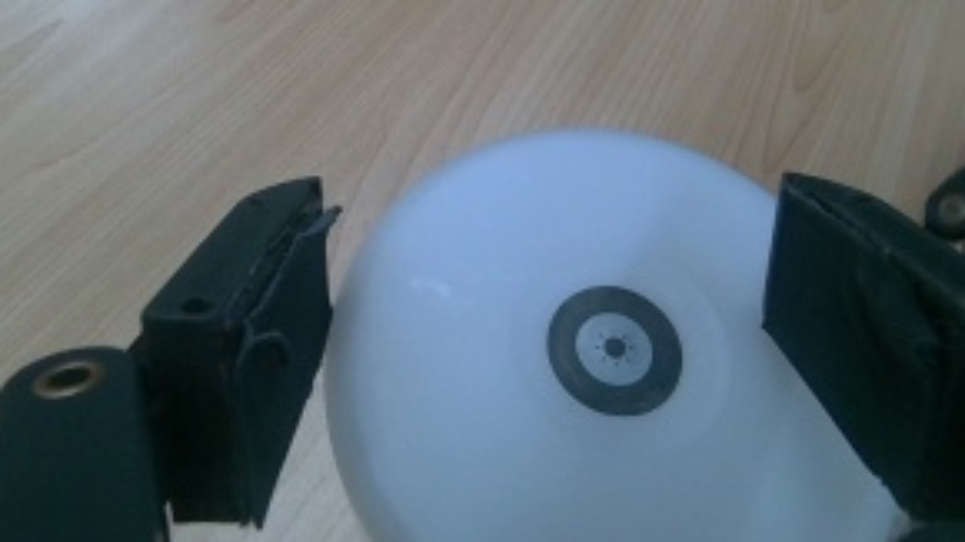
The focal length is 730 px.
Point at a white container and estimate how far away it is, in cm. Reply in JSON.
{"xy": [557, 460], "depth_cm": 8.0}
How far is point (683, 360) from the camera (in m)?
0.088
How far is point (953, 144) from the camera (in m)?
0.294
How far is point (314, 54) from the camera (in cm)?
29.4
